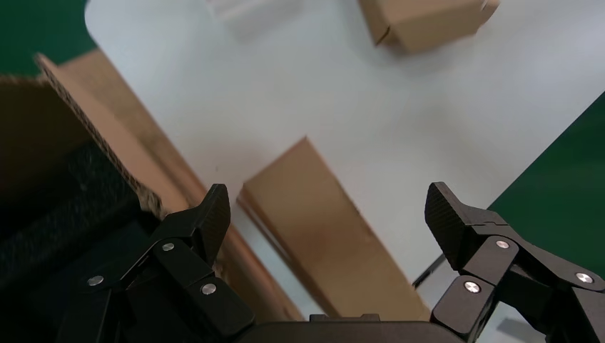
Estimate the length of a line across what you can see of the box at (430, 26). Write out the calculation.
Physical span ≈ 18.2 cm
Edges: (368, 26), (479, 26)
Span in pixels = 479 - 368 = 111 px
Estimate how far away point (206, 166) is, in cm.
42.1
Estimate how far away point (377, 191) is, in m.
0.463
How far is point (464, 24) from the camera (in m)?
0.484
